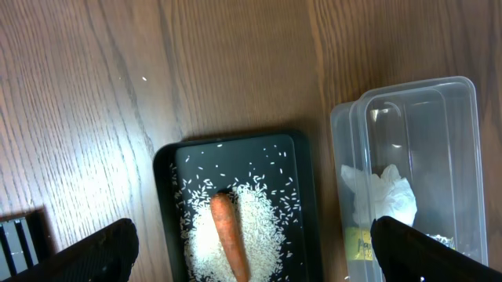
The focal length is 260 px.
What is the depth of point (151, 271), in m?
0.343
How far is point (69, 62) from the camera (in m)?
0.306
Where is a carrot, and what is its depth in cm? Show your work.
Position in the image: (222, 210)
Opposite edges: (221, 240), (239, 235)
Apparent size = sqrt((239 - 221)^2 + (240 - 235)^2) = 19 px
Actual size ≈ 2.5 cm
Depth = focal length * actual size / apparent size = 260 * 2.5 / 19 = 34.2 cm
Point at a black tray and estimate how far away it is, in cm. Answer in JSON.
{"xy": [239, 151], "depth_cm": 33.9}
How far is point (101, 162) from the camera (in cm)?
32.2
